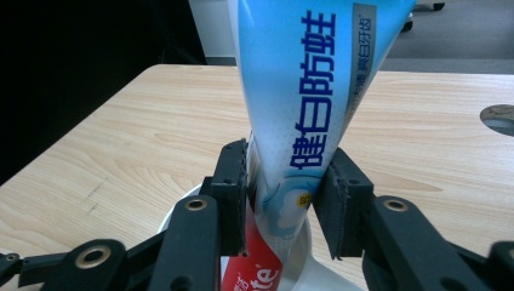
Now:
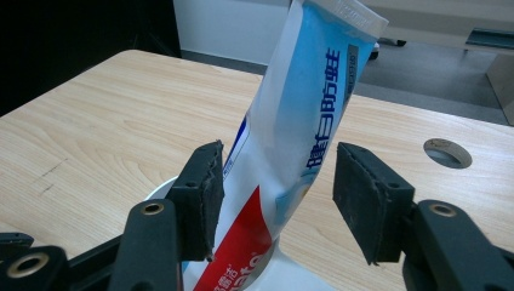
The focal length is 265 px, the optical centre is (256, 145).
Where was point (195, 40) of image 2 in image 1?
[218, 45]
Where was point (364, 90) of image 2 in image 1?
[400, 65]
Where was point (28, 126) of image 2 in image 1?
[73, 151]
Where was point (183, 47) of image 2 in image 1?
[208, 54]
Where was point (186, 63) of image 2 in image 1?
[207, 69]
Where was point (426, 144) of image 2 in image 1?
[483, 114]
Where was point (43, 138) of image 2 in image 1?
[86, 161]
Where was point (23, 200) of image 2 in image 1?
[74, 221]
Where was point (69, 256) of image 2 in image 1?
hidden
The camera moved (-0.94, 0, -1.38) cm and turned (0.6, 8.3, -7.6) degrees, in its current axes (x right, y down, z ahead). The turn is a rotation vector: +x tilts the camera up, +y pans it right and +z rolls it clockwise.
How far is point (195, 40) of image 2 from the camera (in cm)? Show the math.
Same point in image 1: (218, 45)
Lens distortion: small
With the camera's turn undone = (218, 45) rotated by (-0.6, -8.3, 7.6) degrees = (192, 39)
Disparity in x = 192 - 195 = -3 px, too small to triangulate
Estimated depth ≈ 162.7 cm
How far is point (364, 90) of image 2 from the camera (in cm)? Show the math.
Same point in image 1: (400, 65)
Lens distortion: small
With the camera's turn undone = (400, 65) rotated by (-0.6, -8.3, 7.6) degrees = (362, 89)
Disparity in x = 362 - 364 = -2 px, too small to triangulate
Estimated depth ≈ 144.3 cm
